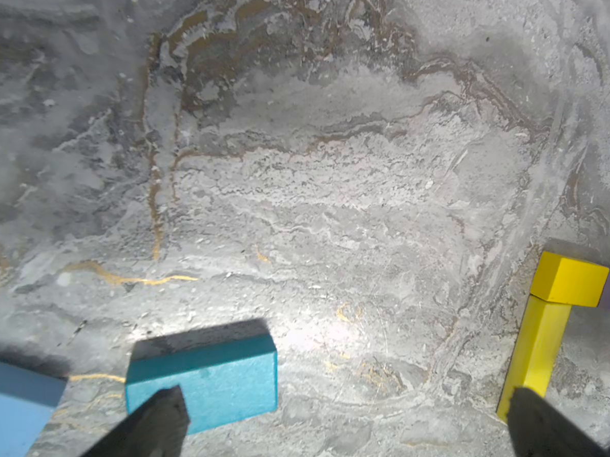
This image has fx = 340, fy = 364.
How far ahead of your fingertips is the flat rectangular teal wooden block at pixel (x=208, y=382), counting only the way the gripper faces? 4 cm forward.
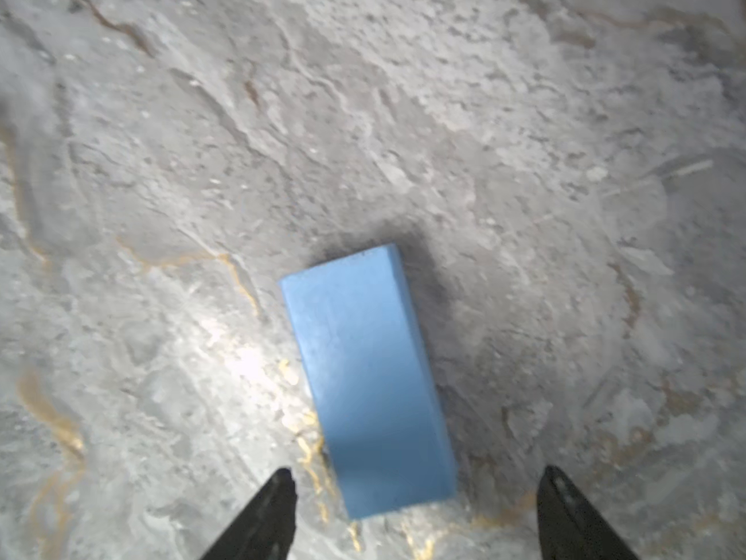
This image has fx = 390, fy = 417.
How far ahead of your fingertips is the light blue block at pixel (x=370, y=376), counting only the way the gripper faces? 1 cm forward.
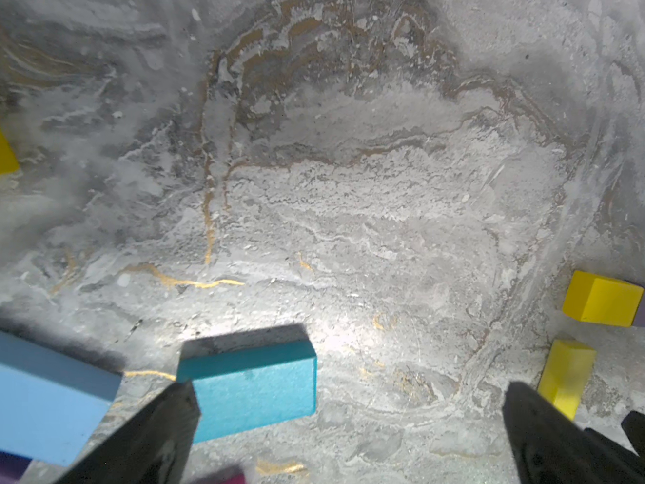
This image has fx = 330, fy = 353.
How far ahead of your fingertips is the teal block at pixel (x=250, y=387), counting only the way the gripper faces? 3 cm forward.
